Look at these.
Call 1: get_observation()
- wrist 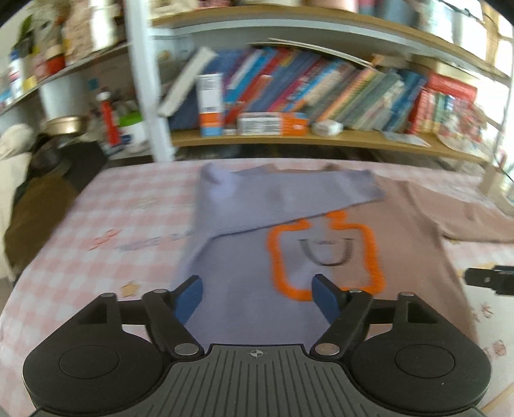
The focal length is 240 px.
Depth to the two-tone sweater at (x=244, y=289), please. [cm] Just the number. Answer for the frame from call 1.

25.3

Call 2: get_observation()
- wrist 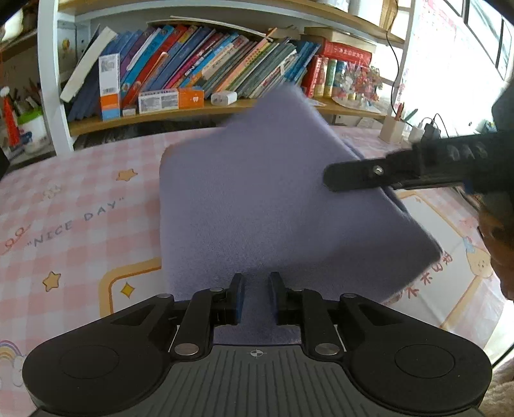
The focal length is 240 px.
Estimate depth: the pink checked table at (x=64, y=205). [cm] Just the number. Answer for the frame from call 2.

25.7

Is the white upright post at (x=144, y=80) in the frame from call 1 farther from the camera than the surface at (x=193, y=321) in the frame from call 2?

yes

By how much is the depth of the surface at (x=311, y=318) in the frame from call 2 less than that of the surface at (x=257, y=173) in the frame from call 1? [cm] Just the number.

35.5

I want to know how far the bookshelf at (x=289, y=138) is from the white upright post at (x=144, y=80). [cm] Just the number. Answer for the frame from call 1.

33.1

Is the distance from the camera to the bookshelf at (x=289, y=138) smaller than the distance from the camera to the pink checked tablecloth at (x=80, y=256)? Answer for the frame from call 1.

no

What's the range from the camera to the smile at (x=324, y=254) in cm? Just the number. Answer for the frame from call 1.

28.4

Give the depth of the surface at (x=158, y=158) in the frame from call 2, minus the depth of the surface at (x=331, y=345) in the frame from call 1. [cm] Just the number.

30.4

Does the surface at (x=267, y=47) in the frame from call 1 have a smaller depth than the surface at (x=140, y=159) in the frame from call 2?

no

